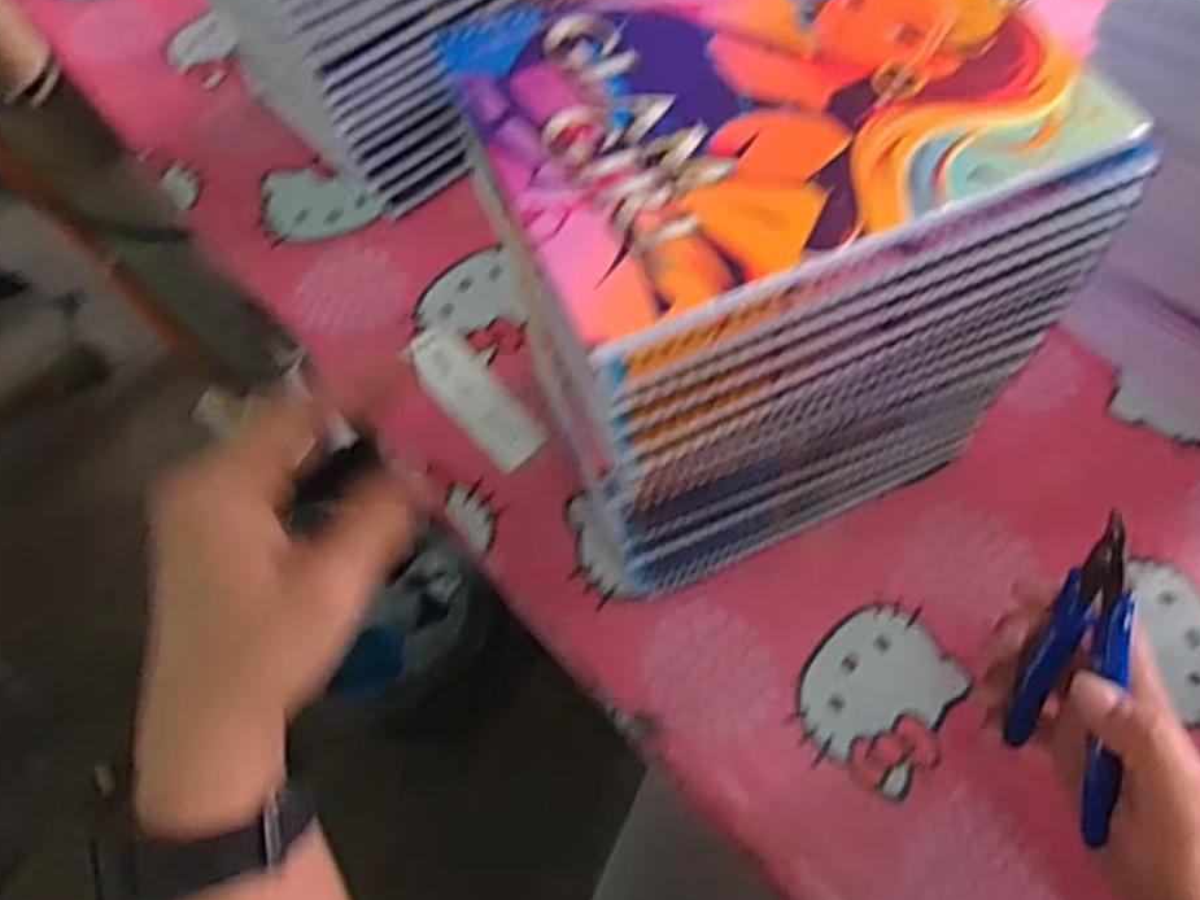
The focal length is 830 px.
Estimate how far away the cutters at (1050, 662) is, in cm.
32.2
